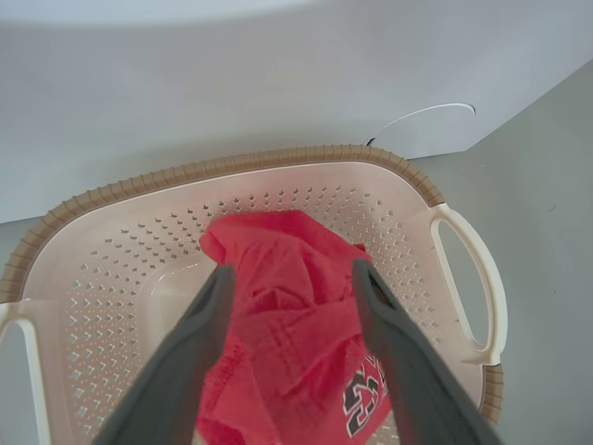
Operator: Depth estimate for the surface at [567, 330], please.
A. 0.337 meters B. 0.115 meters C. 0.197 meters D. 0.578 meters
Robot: A
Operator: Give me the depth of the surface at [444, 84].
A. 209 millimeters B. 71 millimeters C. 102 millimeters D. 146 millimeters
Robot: A
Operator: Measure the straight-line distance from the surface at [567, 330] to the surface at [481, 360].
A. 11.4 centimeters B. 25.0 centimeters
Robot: B
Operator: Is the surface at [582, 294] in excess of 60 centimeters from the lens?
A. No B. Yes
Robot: A
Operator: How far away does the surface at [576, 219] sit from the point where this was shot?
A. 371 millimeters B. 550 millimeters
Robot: A
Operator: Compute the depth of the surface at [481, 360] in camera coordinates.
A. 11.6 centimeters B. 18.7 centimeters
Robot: B
